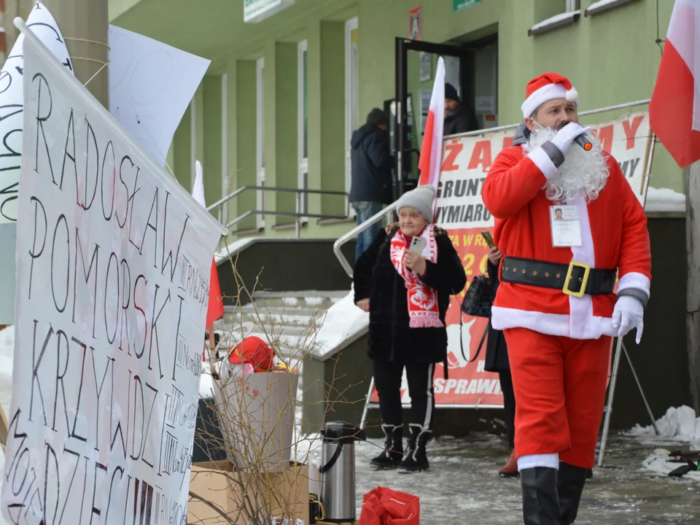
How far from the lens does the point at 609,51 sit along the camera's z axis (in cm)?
927

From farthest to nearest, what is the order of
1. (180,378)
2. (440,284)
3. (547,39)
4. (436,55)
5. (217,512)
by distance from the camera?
(436,55) → (547,39) → (440,284) → (217,512) → (180,378)

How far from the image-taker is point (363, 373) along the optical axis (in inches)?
297

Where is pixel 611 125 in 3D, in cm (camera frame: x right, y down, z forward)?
(176, -93, 696)

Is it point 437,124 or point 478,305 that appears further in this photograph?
point 437,124

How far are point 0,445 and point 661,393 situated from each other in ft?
15.3

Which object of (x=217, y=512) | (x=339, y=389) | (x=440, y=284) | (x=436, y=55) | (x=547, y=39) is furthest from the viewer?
(x=436, y=55)

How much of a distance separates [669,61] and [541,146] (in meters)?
2.56

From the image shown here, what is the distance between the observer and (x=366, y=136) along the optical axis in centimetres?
1183

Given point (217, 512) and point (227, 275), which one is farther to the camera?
point (227, 275)

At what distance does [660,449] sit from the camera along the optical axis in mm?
6466

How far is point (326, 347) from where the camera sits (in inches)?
294

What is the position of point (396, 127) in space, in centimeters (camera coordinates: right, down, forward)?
(50, -146, 1120)

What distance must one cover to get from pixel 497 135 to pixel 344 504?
434 cm

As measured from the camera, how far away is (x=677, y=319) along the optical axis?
766 centimetres

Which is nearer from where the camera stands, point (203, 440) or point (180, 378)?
point (180, 378)

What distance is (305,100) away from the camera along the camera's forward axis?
17.0 metres

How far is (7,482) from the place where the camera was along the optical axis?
156cm

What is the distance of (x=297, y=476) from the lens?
3904 millimetres

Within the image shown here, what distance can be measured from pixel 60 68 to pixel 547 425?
102 inches

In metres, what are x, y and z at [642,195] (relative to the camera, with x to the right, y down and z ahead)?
(1.82, -0.42, 6.45)

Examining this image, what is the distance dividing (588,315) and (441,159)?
14.1ft

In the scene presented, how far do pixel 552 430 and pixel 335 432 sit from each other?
0.94 metres
